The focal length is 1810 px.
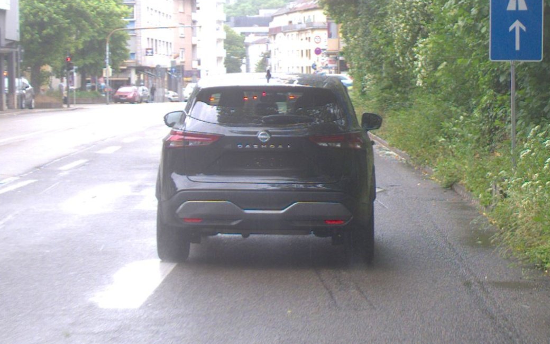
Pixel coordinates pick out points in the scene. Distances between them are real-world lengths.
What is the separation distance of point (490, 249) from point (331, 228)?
9.24 feet

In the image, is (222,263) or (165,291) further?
(222,263)

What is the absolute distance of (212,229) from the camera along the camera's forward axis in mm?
14076

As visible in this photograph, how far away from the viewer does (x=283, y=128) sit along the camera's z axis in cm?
1406

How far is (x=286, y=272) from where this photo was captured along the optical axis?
14283mm

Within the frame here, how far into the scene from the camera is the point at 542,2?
20.0m

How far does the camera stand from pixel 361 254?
558 inches

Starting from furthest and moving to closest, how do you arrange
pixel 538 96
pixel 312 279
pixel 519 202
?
1. pixel 538 96
2. pixel 519 202
3. pixel 312 279

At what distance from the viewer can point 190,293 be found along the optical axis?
43.4 feet

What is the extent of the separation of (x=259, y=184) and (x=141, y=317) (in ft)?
8.29

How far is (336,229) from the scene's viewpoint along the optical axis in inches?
553

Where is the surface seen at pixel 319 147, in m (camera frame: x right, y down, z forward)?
(0.35, -0.19, 14.12)

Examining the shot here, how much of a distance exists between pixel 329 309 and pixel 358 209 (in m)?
2.09

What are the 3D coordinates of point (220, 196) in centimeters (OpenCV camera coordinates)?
(-42, 19, 1414)

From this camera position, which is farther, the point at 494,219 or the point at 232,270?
the point at 494,219

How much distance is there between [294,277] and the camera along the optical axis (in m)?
14.1

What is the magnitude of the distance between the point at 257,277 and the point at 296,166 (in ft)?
2.99

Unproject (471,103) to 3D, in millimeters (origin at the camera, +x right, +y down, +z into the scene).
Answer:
(2926, -1004, 26973)

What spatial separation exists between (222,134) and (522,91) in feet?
37.1

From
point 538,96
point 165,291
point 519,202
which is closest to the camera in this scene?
point 165,291

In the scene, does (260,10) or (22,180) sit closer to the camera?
(260,10)

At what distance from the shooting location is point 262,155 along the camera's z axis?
14071 mm

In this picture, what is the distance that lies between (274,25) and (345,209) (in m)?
1.52
